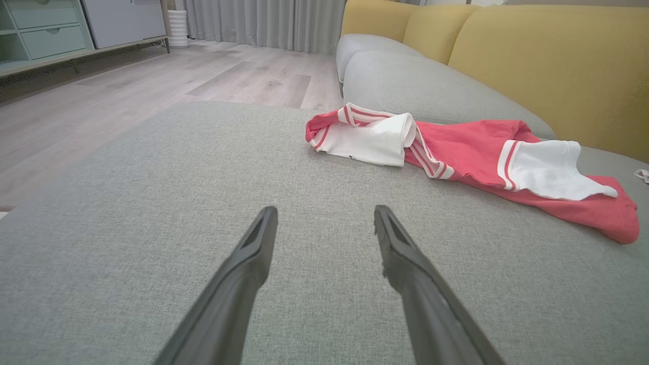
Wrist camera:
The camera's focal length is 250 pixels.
**Is it the case that point column 383, row 311 is closer to the camera than point column 389, row 221?**
no

**How far is point column 145, row 91 from me, looking through this camera? I need it in centimeters.**
151.6

**point column 91, row 284 further than 8.7 cm from cam**
yes

**Identify the one closer to the camera: point column 319, row 326 or point column 234, row 52.**
point column 319, row 326

**What's the range from the camera to point column 498, row 317? I need it in centimeters.**
17.9

